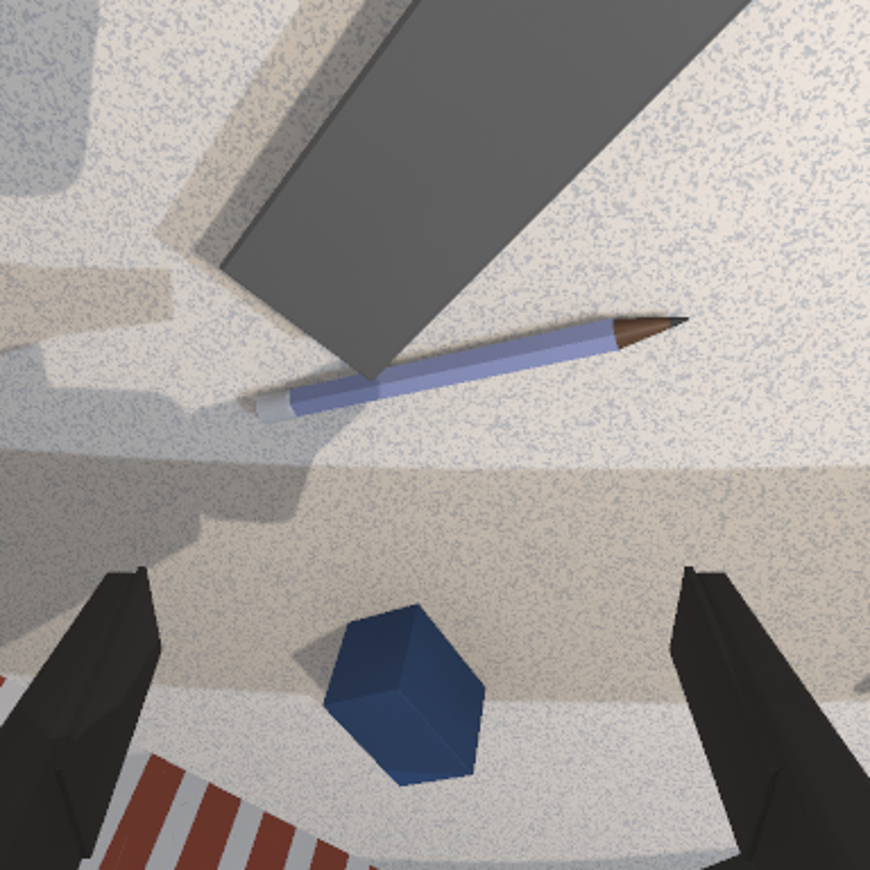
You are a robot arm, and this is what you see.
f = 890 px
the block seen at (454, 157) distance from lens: 17.7 cm.
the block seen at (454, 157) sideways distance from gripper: Right: 0.8 cm.
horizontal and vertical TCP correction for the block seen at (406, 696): Left: 0.1 cm / down: 13.5 cm.
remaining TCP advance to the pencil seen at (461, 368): 12.2 cm.
